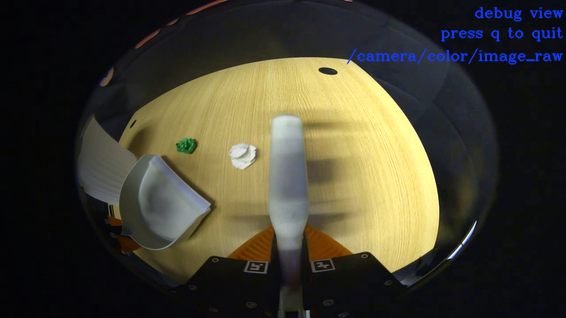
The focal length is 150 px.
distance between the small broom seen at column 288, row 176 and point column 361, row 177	0.121m
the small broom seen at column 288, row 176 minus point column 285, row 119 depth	-0.025m
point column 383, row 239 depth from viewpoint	0.135m
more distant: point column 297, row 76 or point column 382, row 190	point column 297, row 76
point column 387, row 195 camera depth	0.161m
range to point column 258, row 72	0.311m
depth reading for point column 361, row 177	0.177m
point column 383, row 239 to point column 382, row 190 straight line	0.084m
